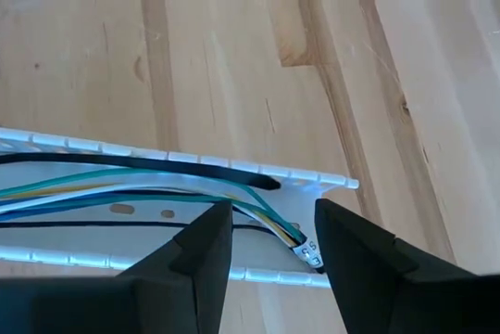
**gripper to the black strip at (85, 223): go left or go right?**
Left.

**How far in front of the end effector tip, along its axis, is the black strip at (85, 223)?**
4.2 cm.

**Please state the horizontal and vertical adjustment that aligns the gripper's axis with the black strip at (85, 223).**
Left: 9.5 cm, then down: 2.7 cm.

